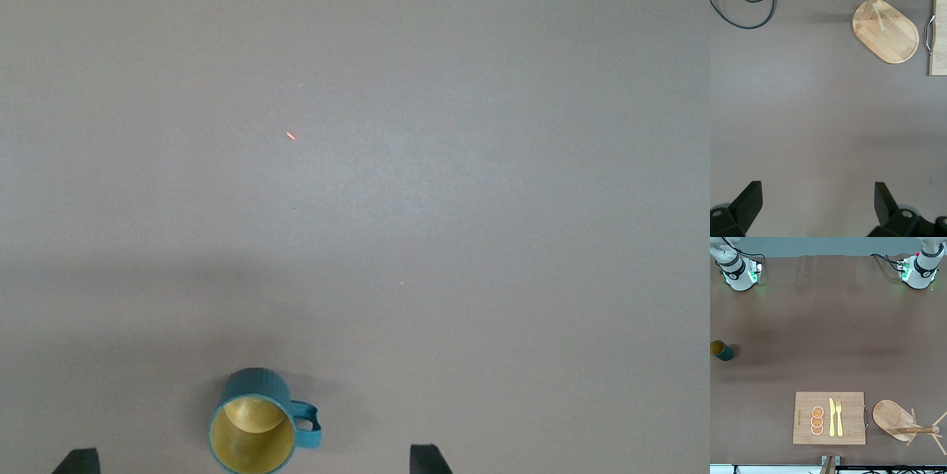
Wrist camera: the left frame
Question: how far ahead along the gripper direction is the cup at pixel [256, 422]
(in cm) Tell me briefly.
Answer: 39.5 cm from the fingertips.

